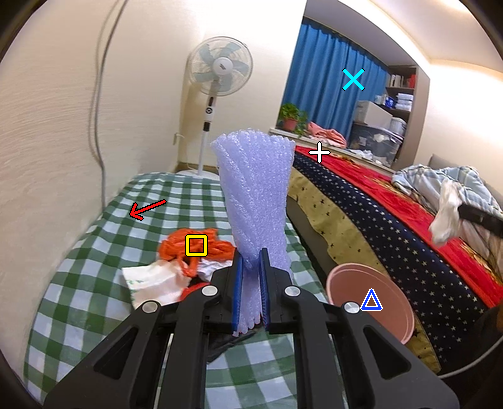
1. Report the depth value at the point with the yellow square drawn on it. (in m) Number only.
0.28
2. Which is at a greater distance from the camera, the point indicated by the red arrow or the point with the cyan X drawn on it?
point with the cyan X drawn on it
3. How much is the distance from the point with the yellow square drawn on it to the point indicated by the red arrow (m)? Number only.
0.20
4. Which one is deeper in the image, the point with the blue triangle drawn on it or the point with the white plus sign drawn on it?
point with the white plus sign drawn on it
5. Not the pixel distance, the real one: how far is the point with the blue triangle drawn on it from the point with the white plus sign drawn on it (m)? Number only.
0.87
